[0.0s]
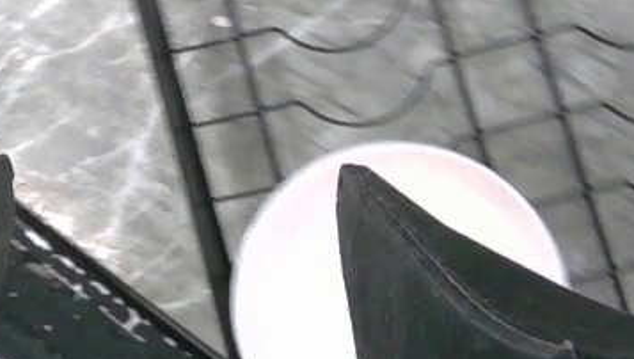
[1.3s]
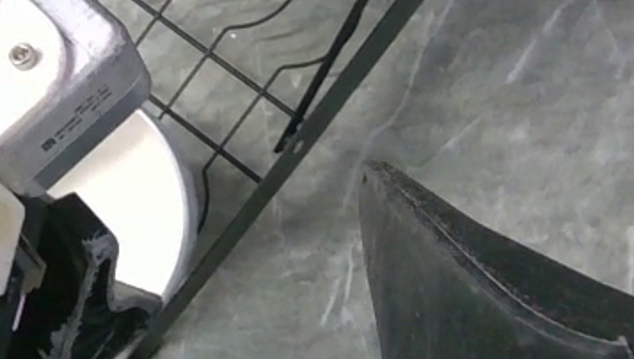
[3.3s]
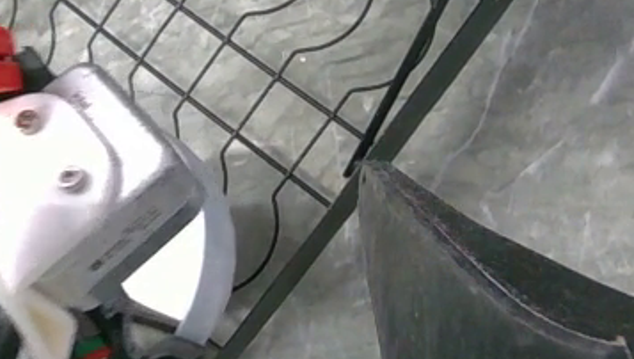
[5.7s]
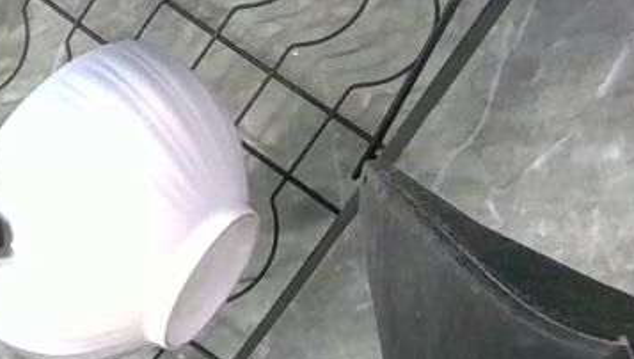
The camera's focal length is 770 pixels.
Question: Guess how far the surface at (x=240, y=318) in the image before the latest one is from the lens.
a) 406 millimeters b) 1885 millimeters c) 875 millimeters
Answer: a

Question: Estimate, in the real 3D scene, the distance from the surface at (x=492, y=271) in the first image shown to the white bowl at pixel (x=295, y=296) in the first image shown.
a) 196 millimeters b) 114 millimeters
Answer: a

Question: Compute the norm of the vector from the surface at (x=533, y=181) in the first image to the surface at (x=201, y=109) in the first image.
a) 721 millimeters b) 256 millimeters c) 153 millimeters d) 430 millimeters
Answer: c

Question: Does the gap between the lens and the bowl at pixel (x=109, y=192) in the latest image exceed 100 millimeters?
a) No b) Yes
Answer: b

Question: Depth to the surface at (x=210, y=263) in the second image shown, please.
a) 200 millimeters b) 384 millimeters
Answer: b

